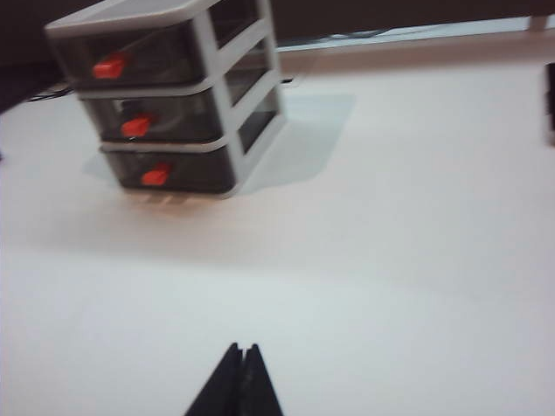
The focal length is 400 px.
Question: How far is the drawer at column 174, row 102 from where the picture was taken?
(A) 31.0 cm
(B) 8.8 cm
(C) 16.5 cm
Answer: (A) 31.0 cm

Question: How far is pixel column 528, row 268 from where the picture was taken?
(A) 16.0 cm
(B) 10.5 cm
(C) 24.4 cm
Answer: (C) 24.4 cm

Question: How far is pixel column 216, row 95 from where the picture was taken?
(A) 16.4 cm
(B) 31.3 cm
Answer: (B) 31.3 cm

Question: How far is pixel column 438, row 117 from where the picture was taken?
(A) 26.0 cm
(B) 16.6 cm
(C) 40.8 cm
(D) 64.0 cm
Answer: (C) 40.8 cm

